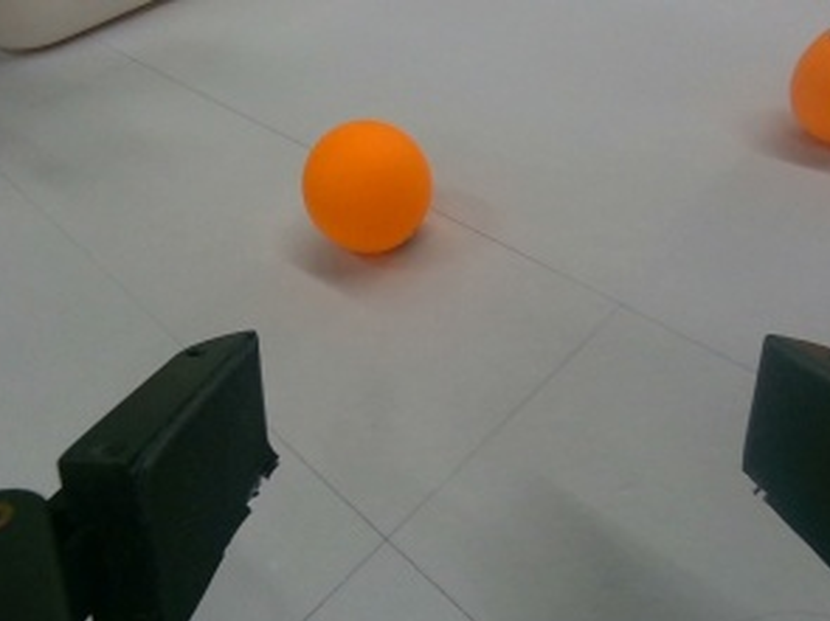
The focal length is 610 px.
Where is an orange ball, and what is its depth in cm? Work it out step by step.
Pixel: (369, 178)
Edges: (302, 186), (431, 186)
Apparent span = 431 - 302 = 129 px
True span ≈ 3.9 cm
Distance from the camera = focal length · true span / apparent span = 610 · 3.9 / 129 = 18.4 cm
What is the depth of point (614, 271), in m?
0.19
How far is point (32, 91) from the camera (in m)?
0.32
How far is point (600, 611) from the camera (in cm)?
12.2
